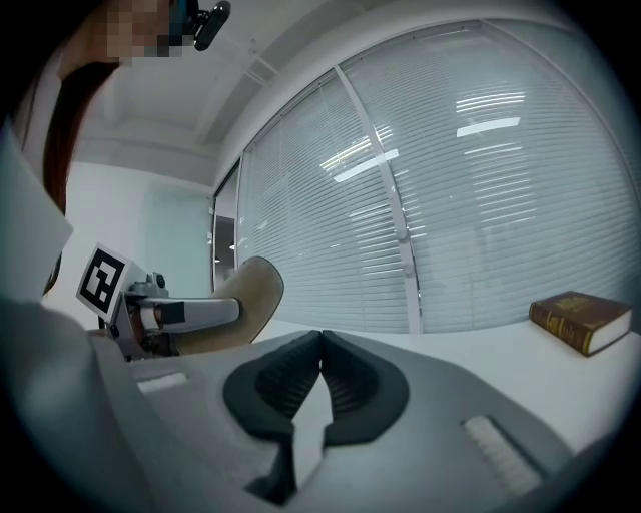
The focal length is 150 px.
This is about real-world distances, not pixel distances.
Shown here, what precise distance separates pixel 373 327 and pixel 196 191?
2.233 m

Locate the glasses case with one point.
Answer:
(241,301)

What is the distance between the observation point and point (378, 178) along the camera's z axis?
1.524 ft

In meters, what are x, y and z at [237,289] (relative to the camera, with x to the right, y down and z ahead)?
(-0.101, 0.043, 0.167)

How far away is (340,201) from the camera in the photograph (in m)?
0.554

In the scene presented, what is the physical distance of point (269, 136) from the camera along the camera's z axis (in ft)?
3.128

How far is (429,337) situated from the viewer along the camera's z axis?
11.78 inches

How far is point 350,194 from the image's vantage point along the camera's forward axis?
529 mm

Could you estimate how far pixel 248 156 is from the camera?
1.127 metres

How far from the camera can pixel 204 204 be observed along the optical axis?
1.538m

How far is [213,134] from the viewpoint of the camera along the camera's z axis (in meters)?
1.637

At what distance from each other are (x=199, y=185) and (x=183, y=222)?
55.8cm

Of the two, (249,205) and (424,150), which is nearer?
(424,150)

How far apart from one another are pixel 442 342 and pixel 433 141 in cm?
56.0

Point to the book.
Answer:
(581, 322)

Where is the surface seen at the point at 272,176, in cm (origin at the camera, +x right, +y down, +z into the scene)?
(-29.7, -47.1, 84.4)

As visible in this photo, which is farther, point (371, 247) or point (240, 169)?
point (240, 169)

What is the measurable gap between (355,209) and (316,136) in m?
0.486

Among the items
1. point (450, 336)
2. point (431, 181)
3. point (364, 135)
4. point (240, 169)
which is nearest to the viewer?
point (450, 336)
